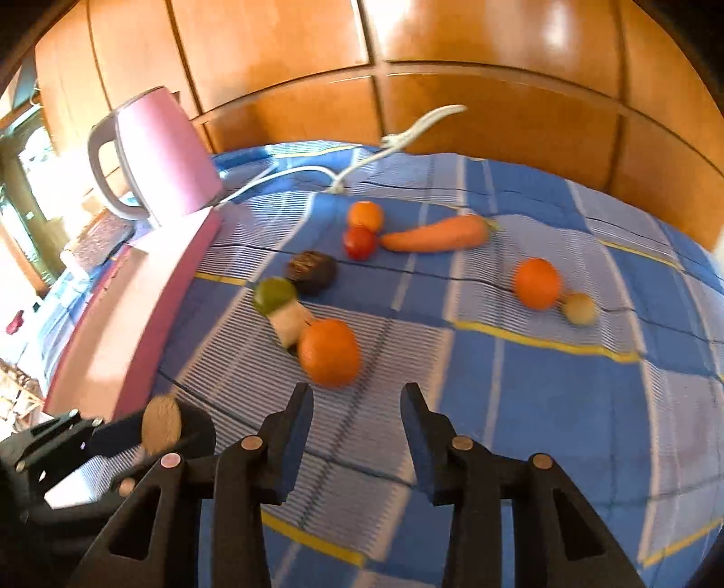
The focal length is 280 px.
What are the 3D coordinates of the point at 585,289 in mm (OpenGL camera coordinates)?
(195, 22, -177)

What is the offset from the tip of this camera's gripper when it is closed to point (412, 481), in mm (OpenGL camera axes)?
(27, -47, 8)

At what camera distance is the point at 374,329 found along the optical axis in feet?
0.625

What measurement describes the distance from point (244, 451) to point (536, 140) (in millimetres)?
475

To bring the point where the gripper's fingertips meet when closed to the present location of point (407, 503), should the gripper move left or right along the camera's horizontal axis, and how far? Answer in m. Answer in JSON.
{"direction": "right", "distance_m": 0.024}

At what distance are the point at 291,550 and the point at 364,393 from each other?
0.102m

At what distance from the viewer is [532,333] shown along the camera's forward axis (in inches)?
6.54

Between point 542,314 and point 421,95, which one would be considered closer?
point 542,314

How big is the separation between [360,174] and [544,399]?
0.349 meters

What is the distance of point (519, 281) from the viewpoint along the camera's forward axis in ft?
0.570

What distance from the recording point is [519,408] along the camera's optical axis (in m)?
0.135

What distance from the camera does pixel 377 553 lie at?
0.097 m

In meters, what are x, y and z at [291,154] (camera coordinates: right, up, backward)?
(-0.114, 0.282, -0.421)

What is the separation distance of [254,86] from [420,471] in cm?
56.8

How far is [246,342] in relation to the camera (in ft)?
0.645

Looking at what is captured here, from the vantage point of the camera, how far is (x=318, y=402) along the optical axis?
159mm

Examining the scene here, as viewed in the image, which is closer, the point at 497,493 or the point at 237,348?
the point at 497,493

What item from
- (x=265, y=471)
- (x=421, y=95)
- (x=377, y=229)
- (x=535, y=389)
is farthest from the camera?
(x=421, y=95)

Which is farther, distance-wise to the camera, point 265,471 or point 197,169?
point 197,169

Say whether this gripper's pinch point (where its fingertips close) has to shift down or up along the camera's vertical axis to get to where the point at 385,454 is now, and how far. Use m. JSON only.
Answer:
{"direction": "down", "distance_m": 0.036}

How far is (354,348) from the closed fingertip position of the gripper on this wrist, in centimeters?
2.8

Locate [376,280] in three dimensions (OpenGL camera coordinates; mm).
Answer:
(16, 28, -221)

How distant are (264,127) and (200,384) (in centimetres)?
46.8

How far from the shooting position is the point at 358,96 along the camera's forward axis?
331 millimetres

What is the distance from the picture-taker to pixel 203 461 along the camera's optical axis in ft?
0.227

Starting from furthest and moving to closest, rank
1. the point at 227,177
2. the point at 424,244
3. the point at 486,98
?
the point at 227,177 > the point at 486,98 > the point at 424,244

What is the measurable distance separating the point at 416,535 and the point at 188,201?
459 mm
